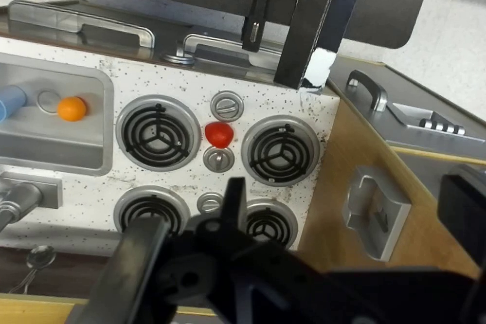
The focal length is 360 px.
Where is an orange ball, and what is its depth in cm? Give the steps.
Pixel: (71, 106)
Endpoints: (71, 97), (71, 121)
Size in pixels = 121 - 97 = 24 px
Actual size ~ 4.0 cm
Distance = focal length * actual size / size in pixels = 360 * 4.0 / 24 = 60.0 cm
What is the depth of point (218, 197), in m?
0.630
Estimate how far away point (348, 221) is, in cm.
39.6
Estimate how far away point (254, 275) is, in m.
0.086
